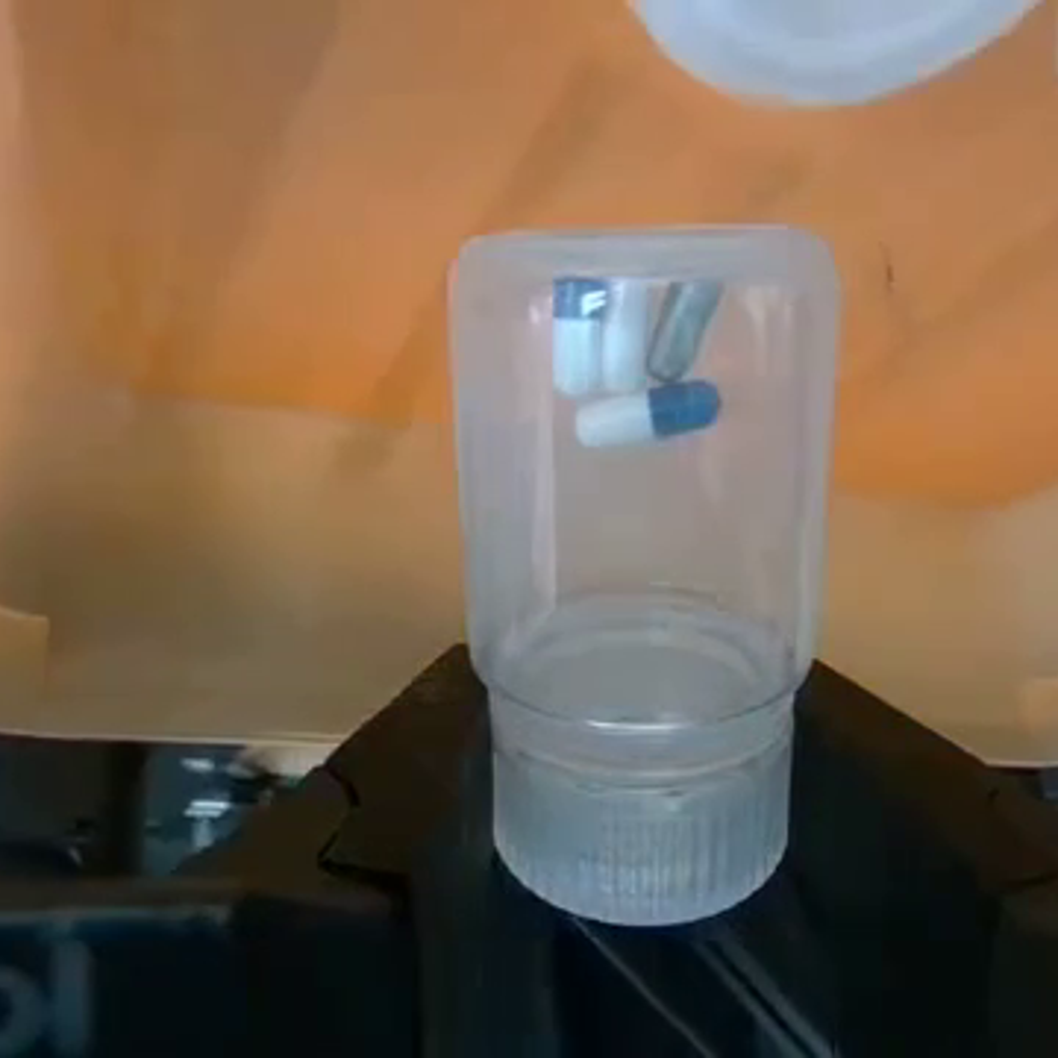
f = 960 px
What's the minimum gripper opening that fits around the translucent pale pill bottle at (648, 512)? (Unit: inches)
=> 1.4 inches
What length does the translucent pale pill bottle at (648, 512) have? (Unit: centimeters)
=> 6.7 centimeters
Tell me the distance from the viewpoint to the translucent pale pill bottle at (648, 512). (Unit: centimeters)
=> 9.2 centimeters
